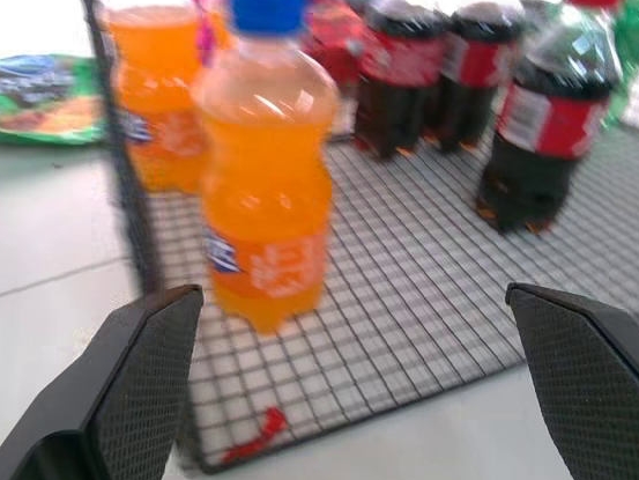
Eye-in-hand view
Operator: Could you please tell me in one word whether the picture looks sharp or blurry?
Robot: Blurry
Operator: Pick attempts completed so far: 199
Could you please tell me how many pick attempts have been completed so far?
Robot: So far, 199 pick attempts have been completed.
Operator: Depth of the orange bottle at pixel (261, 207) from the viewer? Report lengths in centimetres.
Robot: 19.3
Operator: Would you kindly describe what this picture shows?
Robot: Two dark gripper fingers frame a black mesh surface holding bottles of orange and dark drinks, with a colourful packet off to the left.
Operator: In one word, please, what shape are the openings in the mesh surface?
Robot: Square
